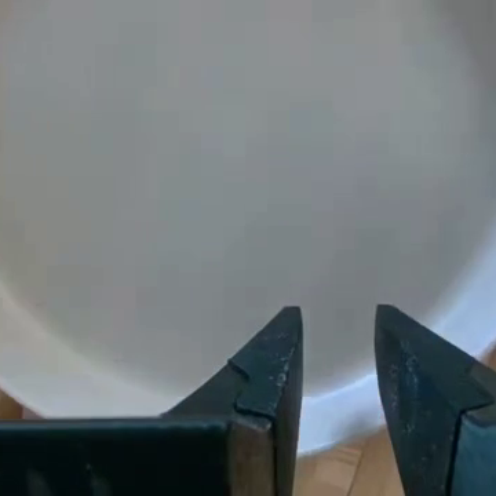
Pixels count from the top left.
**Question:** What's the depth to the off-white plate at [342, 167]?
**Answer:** ~13.2 centimetres.

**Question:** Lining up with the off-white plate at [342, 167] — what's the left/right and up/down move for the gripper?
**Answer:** Right 0.3 centimetres, up 3.2 centimetres.

